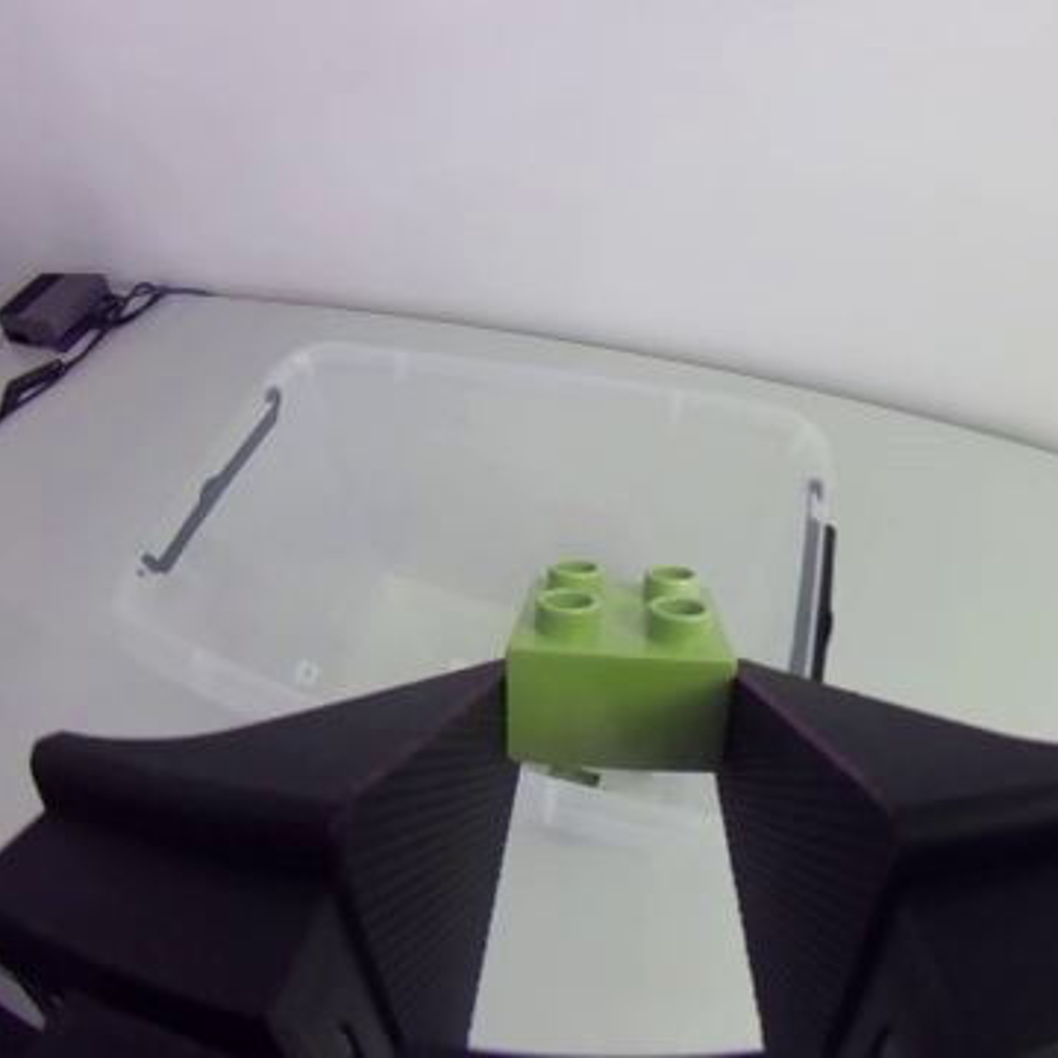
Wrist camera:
How wide is the lime brick located at x=627, y=674, so I know how far to open the claw in cm? Number only.

3.2

